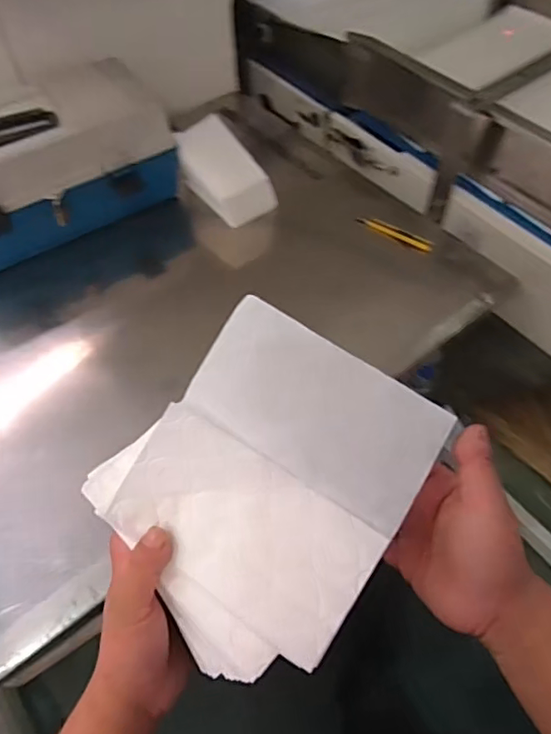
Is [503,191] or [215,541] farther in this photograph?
[503,191]

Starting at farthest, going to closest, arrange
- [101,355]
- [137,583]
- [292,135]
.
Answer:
[292,135]
[101,355]
[137,583]

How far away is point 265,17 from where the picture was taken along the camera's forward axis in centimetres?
112.2

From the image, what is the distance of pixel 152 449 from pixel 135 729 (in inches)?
6.45

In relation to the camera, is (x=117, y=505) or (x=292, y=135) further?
(x=292, y=135)

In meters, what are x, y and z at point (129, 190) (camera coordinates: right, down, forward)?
(-0.230, -0.278, 0.849)

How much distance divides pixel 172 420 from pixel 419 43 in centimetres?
104.2

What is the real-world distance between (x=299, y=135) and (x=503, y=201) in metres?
0.448

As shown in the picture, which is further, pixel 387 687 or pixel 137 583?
pixel 387 687

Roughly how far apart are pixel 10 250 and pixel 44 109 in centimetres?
21.2

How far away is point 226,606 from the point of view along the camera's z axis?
0.314 metres

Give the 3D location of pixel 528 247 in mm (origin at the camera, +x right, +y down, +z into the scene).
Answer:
(408, -192, 869)

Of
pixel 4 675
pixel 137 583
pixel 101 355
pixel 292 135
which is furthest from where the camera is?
pixel 292 135

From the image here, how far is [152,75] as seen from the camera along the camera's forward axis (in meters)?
1.004

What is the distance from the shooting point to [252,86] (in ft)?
3.883

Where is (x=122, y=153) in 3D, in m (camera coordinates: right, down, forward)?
(-0.229, -0.319, 0.807)

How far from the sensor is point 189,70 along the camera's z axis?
3.382 feet

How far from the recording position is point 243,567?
316mm

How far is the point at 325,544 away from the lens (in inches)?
12.30

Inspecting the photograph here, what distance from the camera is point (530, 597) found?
0.312m

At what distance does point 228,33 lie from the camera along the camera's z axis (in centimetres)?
103.5

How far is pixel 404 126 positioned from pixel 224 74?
1.280 feet

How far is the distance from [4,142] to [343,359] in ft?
2.204
